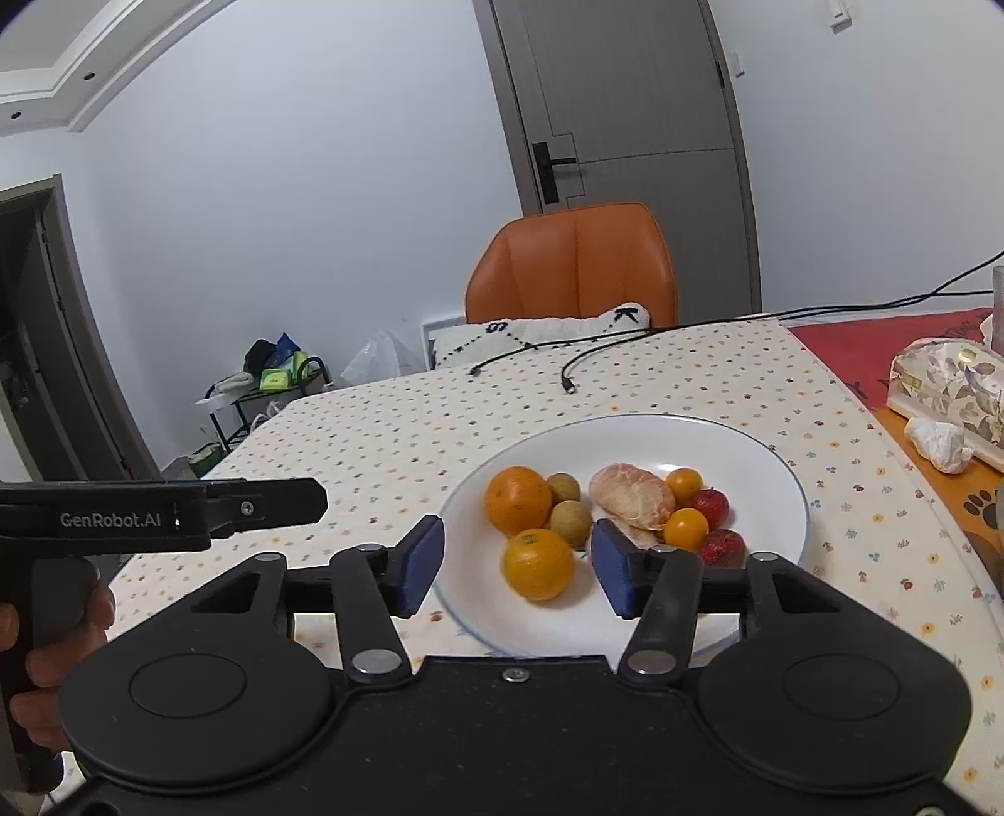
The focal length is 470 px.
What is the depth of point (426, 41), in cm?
135.7
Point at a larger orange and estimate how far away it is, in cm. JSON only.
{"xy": [518, 499], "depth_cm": 27.0}
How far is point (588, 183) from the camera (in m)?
1.57
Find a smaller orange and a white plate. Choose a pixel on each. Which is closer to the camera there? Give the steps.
Smaller orange: pixel (538, 563), depth ≈ 22.6 cm
White plate: pixel (741, 452), depth ≈ 26.8 cm
Comparison: 22.6 < 26.8
Answer: smaller orange
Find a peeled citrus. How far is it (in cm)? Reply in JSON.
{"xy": [631, 496], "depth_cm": 26.4}
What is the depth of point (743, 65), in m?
1.14
